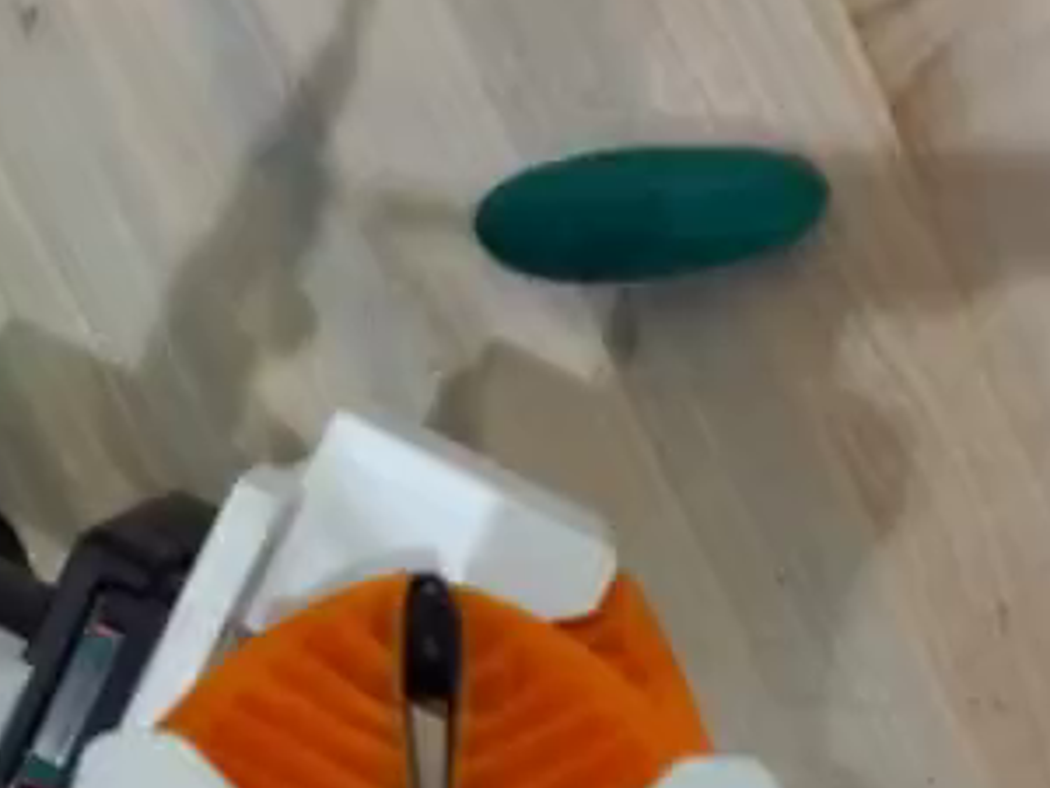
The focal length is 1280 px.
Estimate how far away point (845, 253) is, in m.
0.348
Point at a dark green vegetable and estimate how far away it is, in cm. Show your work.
Position in the image: (652, 211)
Edges: (473, 219), (823, 210)
Size in the image = √((823 - 473)² + (219 - 210)²) = 350 px
True size ≈ 9.2 cm
Depth = focal length × true size / size in the image = 1280 × 9.2 / 350 = 33.6 cm
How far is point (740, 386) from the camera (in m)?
0.362
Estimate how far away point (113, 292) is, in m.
0.387
